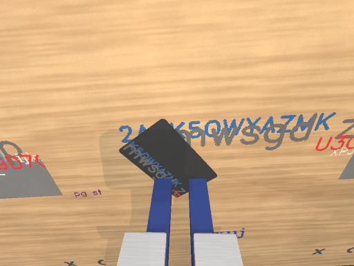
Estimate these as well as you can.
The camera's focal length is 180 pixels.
> Which has the larger depth value, the card @ [166, 157] or the point at [312, 70]?
card @ [166, 157]
> For my depth test, please say which of the point at [258, 107] and the point at [268, 185] is the farther object.
point at [268, 185]
> How much distance separates the camera from the point at [37, 169] (centimetres)? Digits only.
17.8
> How far apart, point to point, are the point at [37, 169] and the card @ [166, 157] (centimetres)? Digits only.
12.6
> What depth does the camera see the point at [178, 172] at (centimetres)? Digits only.
18.3
